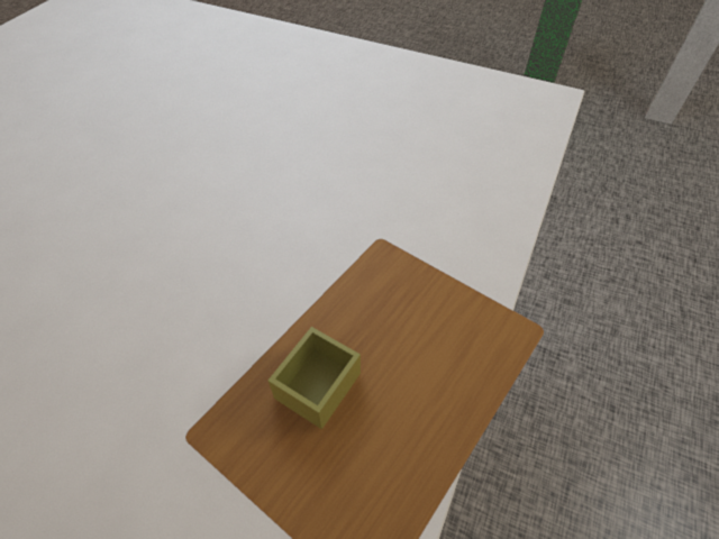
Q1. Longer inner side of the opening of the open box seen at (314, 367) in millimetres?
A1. 64

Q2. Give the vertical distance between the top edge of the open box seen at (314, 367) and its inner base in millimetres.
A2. 40

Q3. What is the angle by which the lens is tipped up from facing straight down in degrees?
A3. 38

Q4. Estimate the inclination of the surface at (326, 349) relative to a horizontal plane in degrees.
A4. 89

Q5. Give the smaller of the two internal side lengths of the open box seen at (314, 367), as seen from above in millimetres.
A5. 53

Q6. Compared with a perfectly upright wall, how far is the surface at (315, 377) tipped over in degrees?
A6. 90

